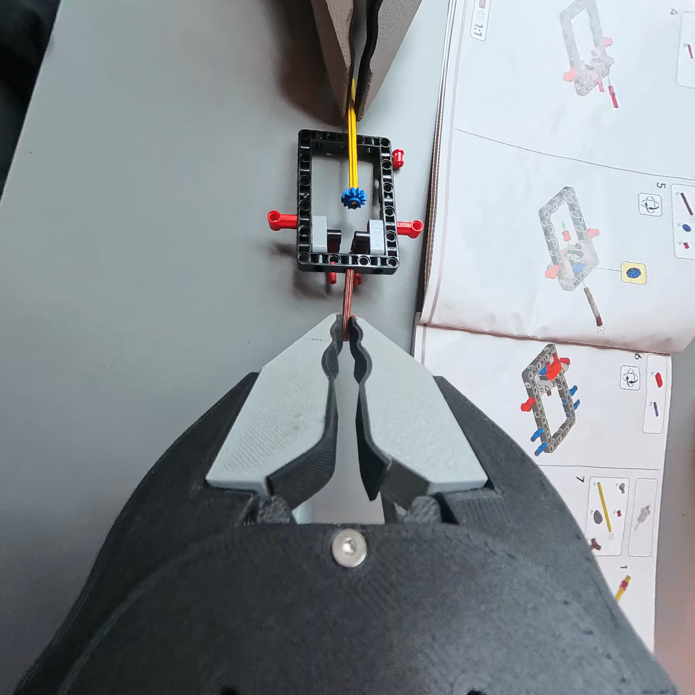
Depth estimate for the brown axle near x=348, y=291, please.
about 15.9 centimetres
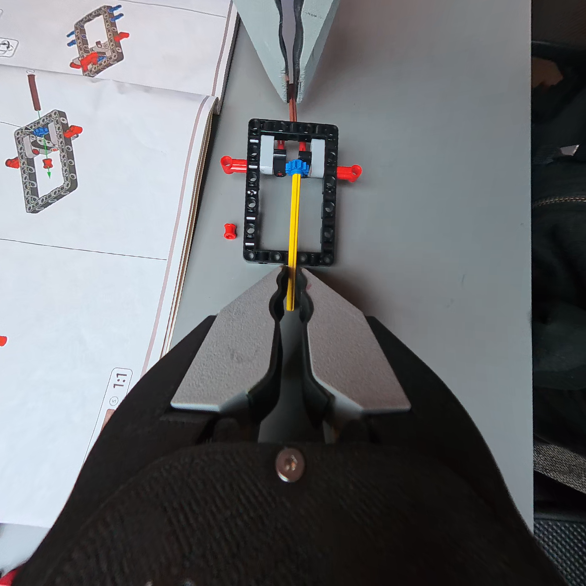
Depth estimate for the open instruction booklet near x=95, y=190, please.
about 15.7 centimetres
